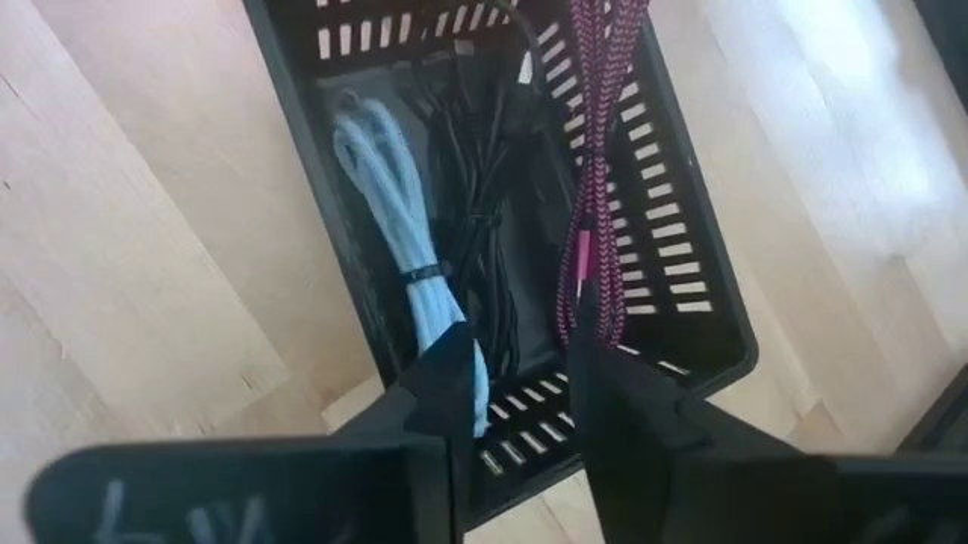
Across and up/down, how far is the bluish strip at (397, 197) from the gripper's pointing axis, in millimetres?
left: 35 millimetres, up: 27 millimetres
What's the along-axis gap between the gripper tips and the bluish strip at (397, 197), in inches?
1.6 inches
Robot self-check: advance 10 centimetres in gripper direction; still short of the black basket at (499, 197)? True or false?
false
